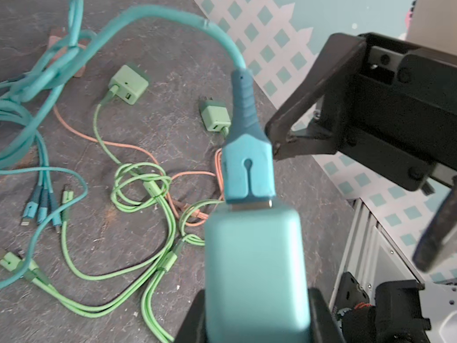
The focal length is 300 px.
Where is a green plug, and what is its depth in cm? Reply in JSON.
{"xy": [214, 111], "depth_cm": 49.8}
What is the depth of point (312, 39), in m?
0.63
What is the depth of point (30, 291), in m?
0.26
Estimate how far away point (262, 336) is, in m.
0.07
